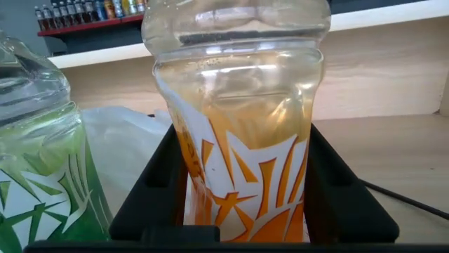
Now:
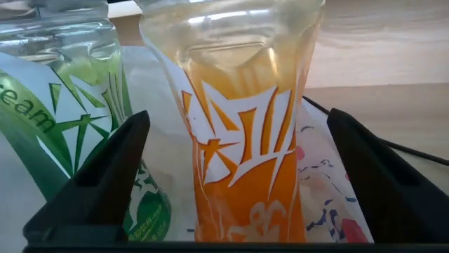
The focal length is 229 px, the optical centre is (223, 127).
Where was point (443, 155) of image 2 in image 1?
[422, 197]
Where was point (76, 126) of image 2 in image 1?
[29, 217]
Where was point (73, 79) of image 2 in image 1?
[24, 174]
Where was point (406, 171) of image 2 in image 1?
on the gripper
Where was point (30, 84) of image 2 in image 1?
out of view
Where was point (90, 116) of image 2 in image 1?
[45, 204]
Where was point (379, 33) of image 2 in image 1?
[355, 69]
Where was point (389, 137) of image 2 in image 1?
[370, 176]
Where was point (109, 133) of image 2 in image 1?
[68, 216]
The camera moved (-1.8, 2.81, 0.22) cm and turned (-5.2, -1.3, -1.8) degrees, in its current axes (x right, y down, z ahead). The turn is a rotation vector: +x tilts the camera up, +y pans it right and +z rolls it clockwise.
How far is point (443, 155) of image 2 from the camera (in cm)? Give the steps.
Match in image 1: (422, 197)
Lens distortion: small
With the camera's turn undone = (422, 197) rotated by (5.2, 1.3, 1.8) degrees = (424, 182)
Parallax in y = 182 - 155 = 27 px
Pixels from centre = 182 - 127 = 55 px
Depth = (focal length · move down - pixels from centre · move ahead) / parallax = (229 · 2.81 - 55 · 0.22) / 27 = (643.49 - 12.1) / 27 = 631.39 / 27 = 23.4 cm
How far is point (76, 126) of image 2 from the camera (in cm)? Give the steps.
Match in image 1: (29, 217)
Lens distortion: small
With the camera's turn undone = (29, 217) rotated by (5.2, 1.3, 1.8) degrees = (41, 187)
Parallax in y = 187 - 126 = 61 px
Pixels from centre = 187 - 127 = 60 px
Depth = (focal length · move down - pixels from centre · move ahead) / parallax = (229 · 2.81 - 60 · 0.22) / 61 = (643.49 - 13.2) / 61 = 630.29 / 61 = 10.3 cm
